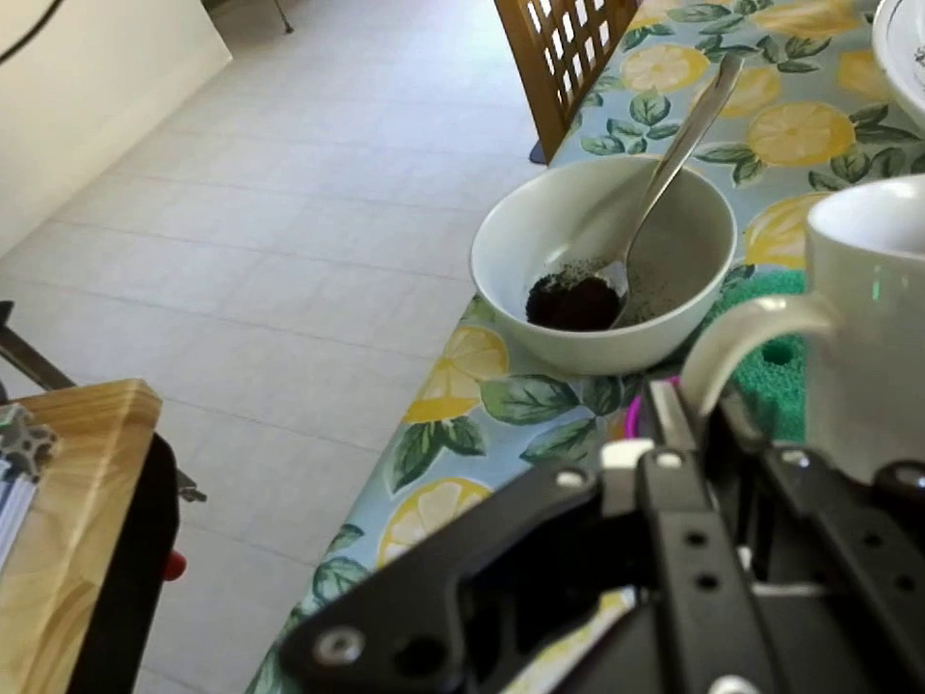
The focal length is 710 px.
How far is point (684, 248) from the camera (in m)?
0.42
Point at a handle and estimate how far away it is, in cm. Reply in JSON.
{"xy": [772, 316], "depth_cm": 14.5}
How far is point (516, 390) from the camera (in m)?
0.41
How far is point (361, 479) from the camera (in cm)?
130.8
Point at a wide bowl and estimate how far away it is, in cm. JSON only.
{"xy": [549, 227], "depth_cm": 43.8}
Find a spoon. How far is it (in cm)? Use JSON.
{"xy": [614, 273], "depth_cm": 41.4}
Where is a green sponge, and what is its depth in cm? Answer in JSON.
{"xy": [768, 379], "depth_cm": 34.3}
